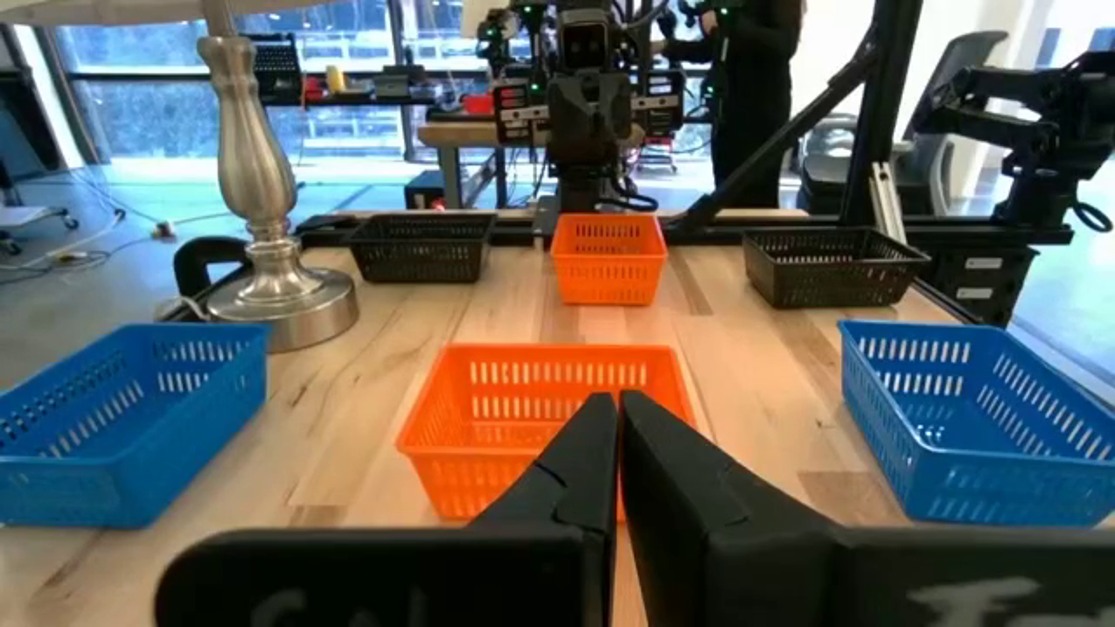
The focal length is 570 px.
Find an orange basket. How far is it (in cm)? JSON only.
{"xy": [586, 258], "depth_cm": 55.1}
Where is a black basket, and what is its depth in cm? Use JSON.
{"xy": [814, 267], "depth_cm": 54.5}
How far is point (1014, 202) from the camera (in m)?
0.767
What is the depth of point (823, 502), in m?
0.326
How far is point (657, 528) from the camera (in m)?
0.075
